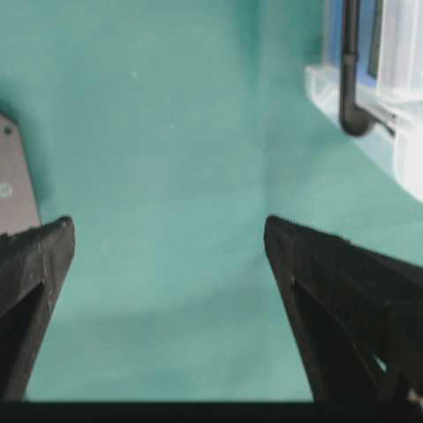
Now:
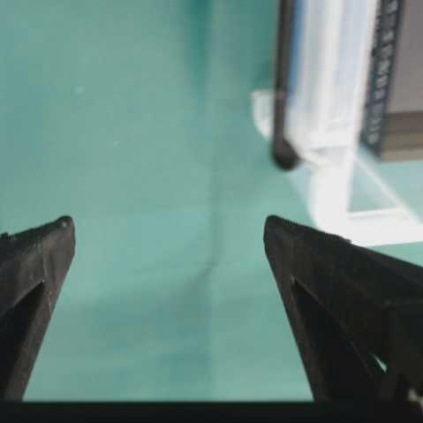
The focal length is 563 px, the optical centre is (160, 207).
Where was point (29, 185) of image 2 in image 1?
[86, 174]
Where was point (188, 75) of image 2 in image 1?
[241, 54]
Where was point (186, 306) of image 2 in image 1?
[243, 291]
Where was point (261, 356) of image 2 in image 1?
hidden
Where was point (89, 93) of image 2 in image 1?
[144, 77]
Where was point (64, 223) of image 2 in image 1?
on the gripper
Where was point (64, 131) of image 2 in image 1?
[119, 117]
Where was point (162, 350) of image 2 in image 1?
[219, 337]
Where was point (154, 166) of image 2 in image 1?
[210, 148]
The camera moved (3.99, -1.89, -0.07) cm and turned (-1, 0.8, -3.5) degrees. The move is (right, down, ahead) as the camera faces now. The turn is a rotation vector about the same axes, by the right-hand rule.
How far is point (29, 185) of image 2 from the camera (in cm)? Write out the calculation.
Same point in image 1: (86, 174)
Lens distortion: small
Corrected for the turn = (86, 174) rotated by (1, -0.8, 3.5) degrees = (80, 159)
Disparity in x = 80 − 29 = 51 px
Pixels from centre = 80 − 160 = -80 px
Depth = (focal length × move right − pixels from centre × move ahead) ÷ disparity = (563 × 3.99 − (-80) × (-0.07)) ÷ 51 = (2246.37 − 5.6) ÷ 51 = 2240.77 ÷ 51 = 43.9 cm
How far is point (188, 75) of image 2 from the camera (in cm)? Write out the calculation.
Same point in image 1: (241, 54)
Lens distortion: small
Corrected for the turn = (241, 54) rotated by (1, -0.8, 3.5) degrees = (243, 49)
Disparity in x = 243 − 188 = 55 px
Pixels from centre = 243 − 160 = 83 px
Depth = (focal length × move right − pixels from centre × move ahead) ÷ disparity = (563 × 3.99 − 83 × (-0.07)) ÷ 55 = (2246.37 − (-5.81)) ÷ 55 = 2252.18 ÷ 55 = 40.9 cm
